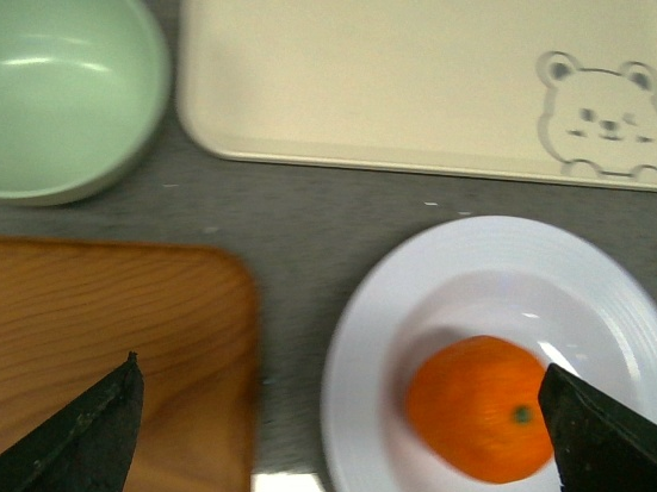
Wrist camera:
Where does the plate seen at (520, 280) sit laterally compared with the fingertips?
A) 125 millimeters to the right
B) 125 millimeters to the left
A) 125 millimeters to the right
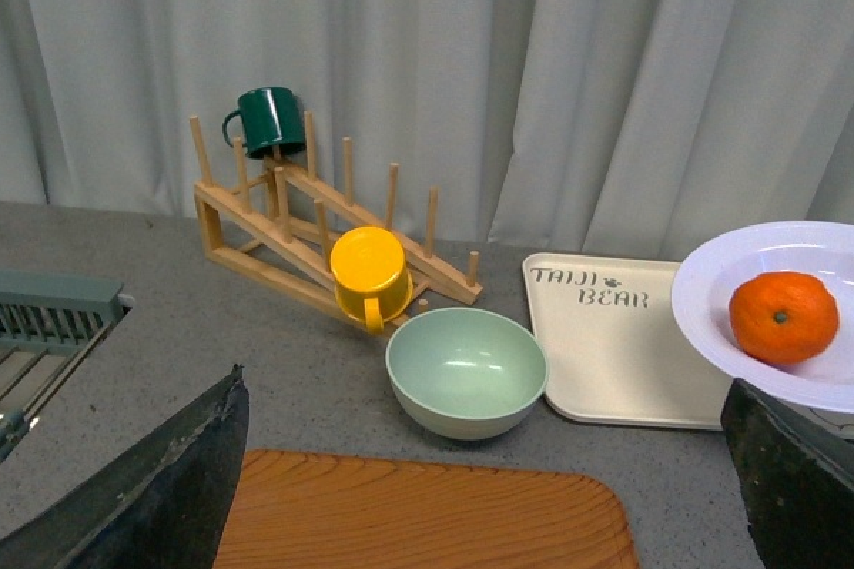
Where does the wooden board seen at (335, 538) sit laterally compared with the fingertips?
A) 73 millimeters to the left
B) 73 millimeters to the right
A) 73 millimeters to the left
